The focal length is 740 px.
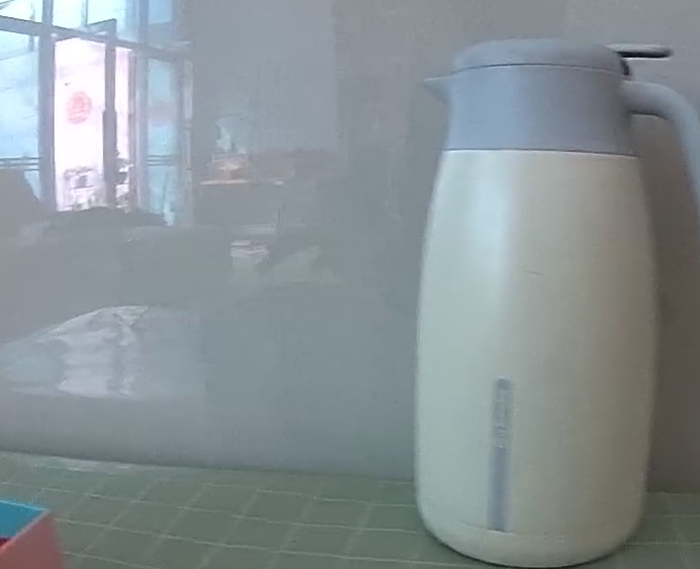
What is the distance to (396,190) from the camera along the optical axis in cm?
48.5

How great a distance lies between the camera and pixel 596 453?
1.132 ft

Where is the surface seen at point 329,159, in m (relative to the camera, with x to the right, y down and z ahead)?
(-0.014, -0.083, 0.495)

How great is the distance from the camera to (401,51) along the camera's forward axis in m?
0.474

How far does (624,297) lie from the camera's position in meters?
0.342

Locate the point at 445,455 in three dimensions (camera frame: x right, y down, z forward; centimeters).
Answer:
(4.8, 8.6, 37.2)

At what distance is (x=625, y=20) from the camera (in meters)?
0.433

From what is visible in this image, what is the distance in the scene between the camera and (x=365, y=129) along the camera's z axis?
19.13 inches

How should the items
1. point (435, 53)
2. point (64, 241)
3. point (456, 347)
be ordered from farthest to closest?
point (64, 241) → point (435, 53) → point (456, 347)

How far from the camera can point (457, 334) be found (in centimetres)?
36.3

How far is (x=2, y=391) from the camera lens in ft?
1.952

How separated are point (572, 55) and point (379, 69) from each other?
0.168m

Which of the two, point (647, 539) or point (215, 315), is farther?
point (215, 315)

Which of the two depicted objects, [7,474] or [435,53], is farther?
[7,474]

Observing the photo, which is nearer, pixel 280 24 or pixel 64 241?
pixel 280 24

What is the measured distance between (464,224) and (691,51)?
0.205m

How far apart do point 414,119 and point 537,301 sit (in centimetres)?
18.2

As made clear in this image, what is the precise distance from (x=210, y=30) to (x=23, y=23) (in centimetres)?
17.6

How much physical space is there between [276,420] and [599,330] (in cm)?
26.2

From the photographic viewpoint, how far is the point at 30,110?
556 millimetres

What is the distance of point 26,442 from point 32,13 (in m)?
0.354

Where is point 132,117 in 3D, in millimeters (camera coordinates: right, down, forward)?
(-160, -125, 532)

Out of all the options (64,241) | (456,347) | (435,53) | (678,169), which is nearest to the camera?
(456,347)
